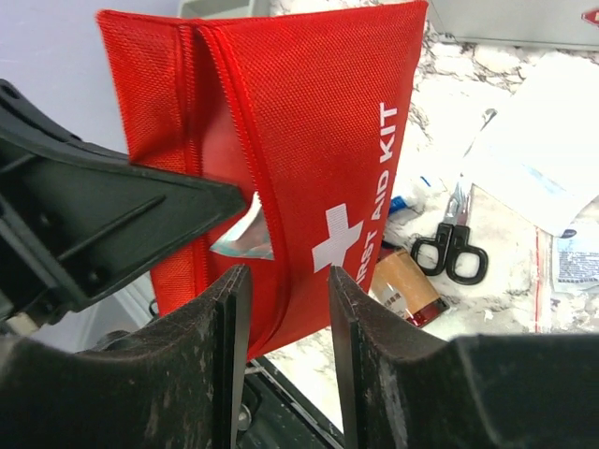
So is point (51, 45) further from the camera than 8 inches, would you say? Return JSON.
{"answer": true}

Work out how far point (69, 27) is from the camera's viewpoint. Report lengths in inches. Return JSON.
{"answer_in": 17.2}

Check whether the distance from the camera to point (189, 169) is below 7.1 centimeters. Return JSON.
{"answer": false}

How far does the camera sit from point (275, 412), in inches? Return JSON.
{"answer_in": 15.8}

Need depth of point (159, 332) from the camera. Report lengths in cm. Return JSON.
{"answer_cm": 8.0}

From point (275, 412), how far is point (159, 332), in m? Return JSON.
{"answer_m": 0.369}

